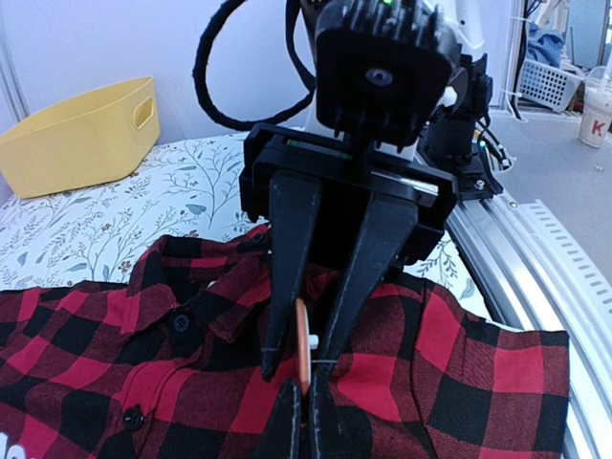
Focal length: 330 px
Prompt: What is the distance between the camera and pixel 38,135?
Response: ~348 mm

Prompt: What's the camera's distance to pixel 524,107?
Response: ~582 mm

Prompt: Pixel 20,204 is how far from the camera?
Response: ~428 mm

